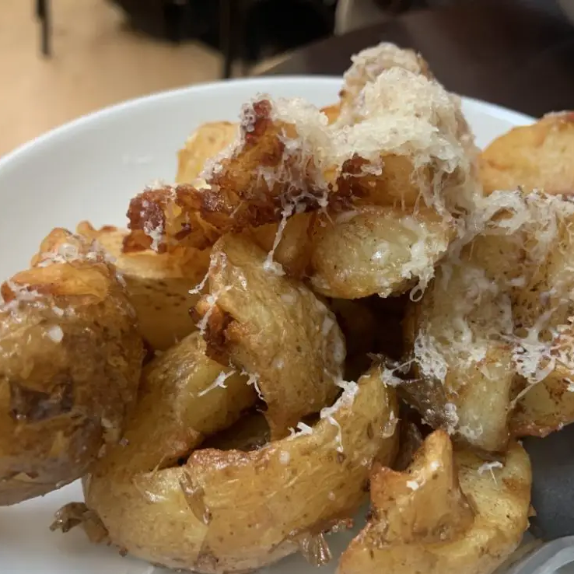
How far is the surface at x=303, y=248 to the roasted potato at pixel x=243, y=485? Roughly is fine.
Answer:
0.05 meters
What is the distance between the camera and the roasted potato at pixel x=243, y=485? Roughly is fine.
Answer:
0.21 meters
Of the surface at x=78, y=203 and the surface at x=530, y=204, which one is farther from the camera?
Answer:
the surface at x=78, y=203
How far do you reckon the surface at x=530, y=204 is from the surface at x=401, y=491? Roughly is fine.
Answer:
0.07 meters
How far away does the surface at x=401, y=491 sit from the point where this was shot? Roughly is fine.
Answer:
0.20 meters
